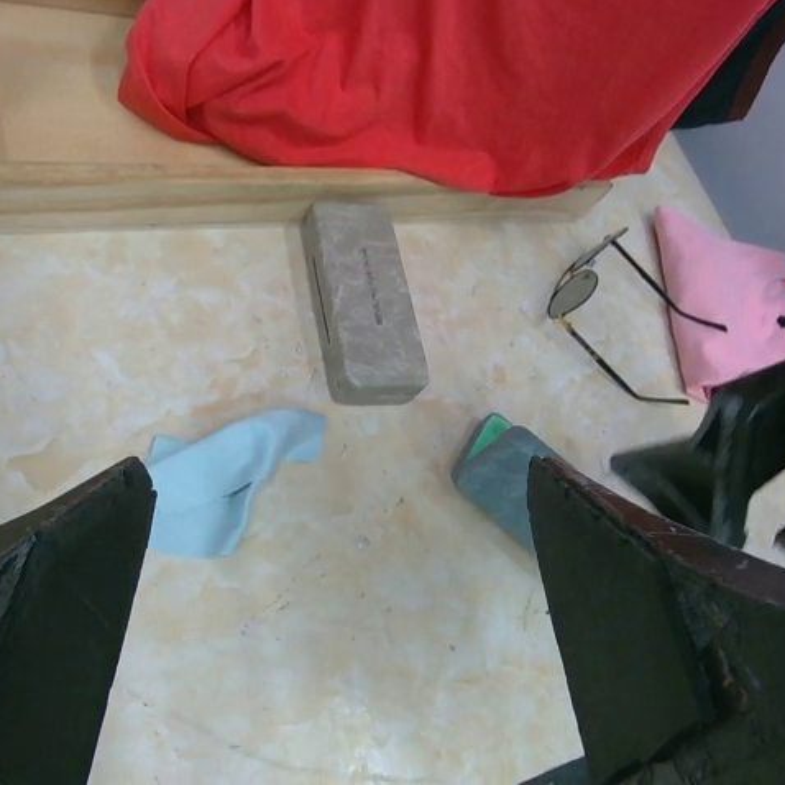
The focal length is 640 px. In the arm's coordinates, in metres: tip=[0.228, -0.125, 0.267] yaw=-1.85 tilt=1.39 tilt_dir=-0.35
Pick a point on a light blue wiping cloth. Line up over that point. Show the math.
Light blue wiping cloth: pixel (206, 480)
Going straight down, the gripper lands at: (184, 634)
Offset right in the picture ≈ 0.002 m
Offset up in the picture ≈ 0.089 m
Picture right, in the arm's axes = (cos(yaw), sin(yaw)) = (cos(-1.85), sin(-1.85)) = (-0.276, -0.961)
Picture up, in the arm's axes = (-sin(yaw), cos(yaw)) = (0.961, -0.276)
Move = offset right × picture right + offset up × picture up = 0.002 × (-0.276, -0.961) + 0.089 × (0.961, -0.276) = (0.085, -0.026) m
Goal = tip + move = (0.228, -0.125) + (0.085, -0.026) = (0.313, -0.151) m
Distance to move = √(0.085² + (-0.026)²) = 0.089 m
Lined up already (within 0.02 m)? 0.089 ≥ 0.02, so no
